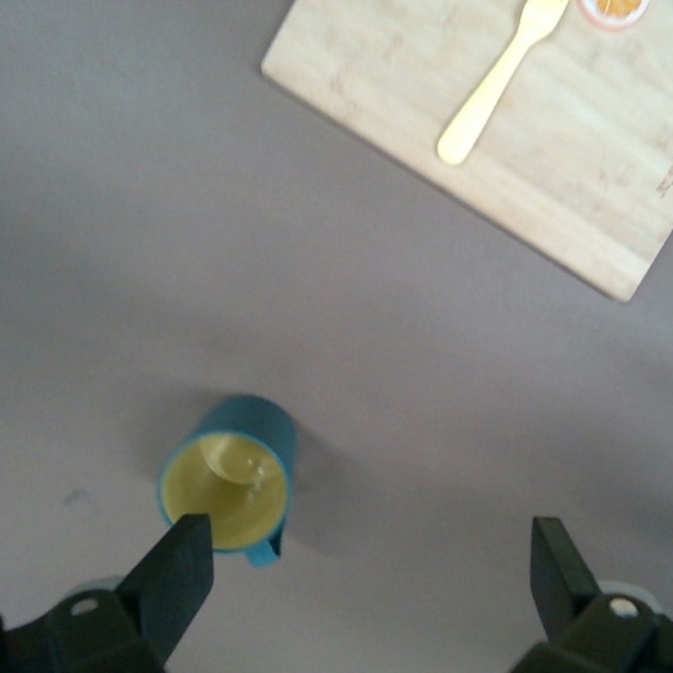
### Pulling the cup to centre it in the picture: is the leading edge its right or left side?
Right

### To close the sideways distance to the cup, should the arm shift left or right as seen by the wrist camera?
Left

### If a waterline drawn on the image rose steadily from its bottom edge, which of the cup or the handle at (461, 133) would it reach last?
The handle

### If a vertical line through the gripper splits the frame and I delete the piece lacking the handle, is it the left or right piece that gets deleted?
Left

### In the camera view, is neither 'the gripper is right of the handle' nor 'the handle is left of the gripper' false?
No

